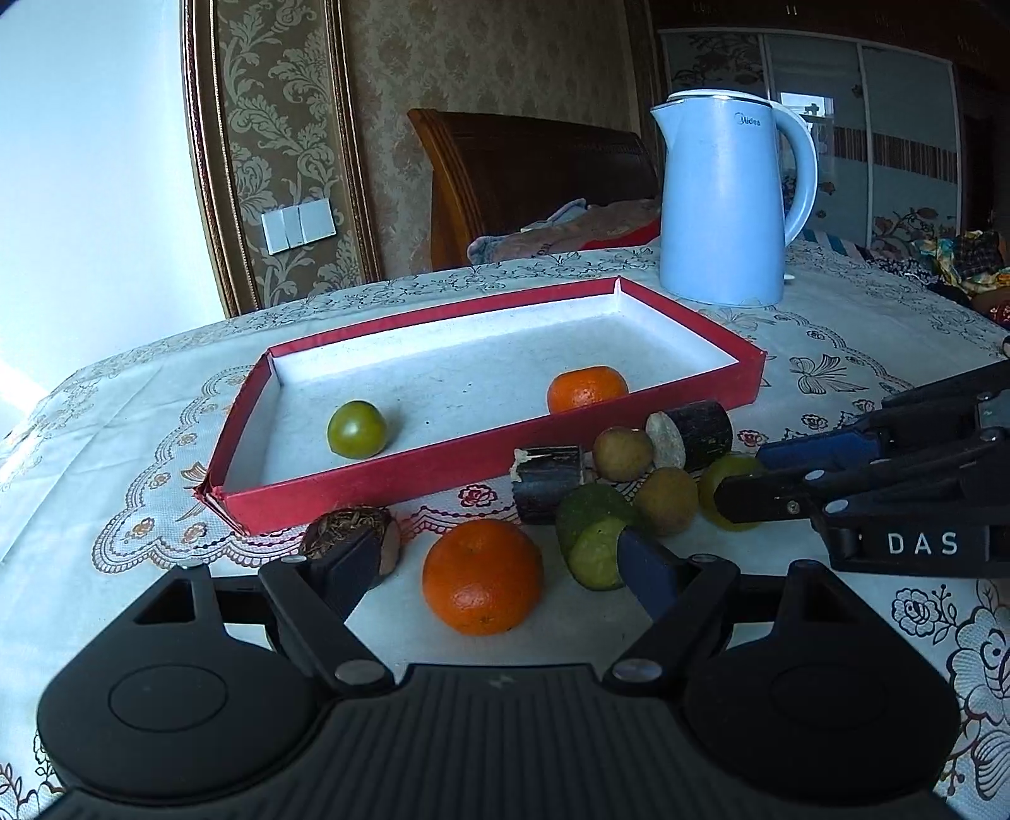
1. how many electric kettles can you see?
there's just one electric kettle.
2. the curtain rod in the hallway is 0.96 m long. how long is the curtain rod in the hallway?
the curtain rod in the hallway is 0.96 m long.
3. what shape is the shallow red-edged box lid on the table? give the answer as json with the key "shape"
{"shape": "rectangular"}
4. I need to know which of the mandarin @ (588, 388) and the large orange @ (483, 577) is farther from the camera.
the mandarin
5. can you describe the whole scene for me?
a table with a patterned white cloth holds an open tray, some fruit and chopped produce, and a jug-like appliance towards the back. black gripper parts reach in from the bottom and the right. behind the table there's patterned wallpaper, a wooden headboard and a cabinet with sliding doors.
